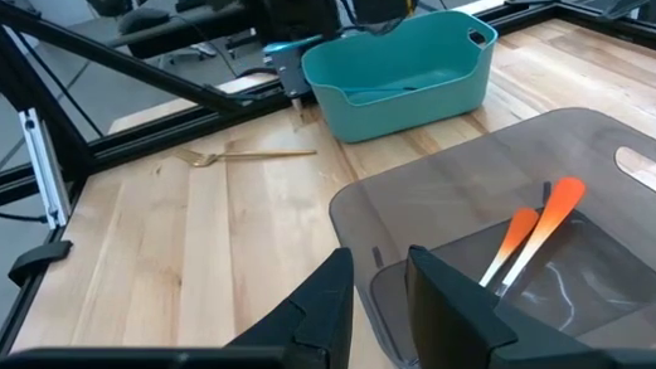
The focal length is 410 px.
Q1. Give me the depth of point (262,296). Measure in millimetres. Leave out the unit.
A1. 326

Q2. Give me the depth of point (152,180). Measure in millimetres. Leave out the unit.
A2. 519

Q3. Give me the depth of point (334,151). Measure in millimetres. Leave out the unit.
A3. 468

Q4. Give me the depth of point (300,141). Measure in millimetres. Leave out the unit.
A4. 506

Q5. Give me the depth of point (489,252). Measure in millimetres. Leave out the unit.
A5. 302

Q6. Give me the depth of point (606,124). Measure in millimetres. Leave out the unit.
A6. 265

